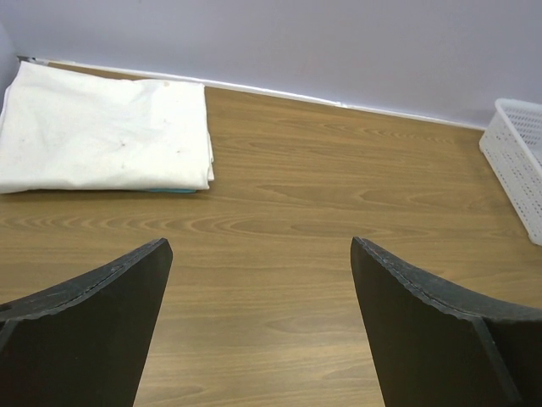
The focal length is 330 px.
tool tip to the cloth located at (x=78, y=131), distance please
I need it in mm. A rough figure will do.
433
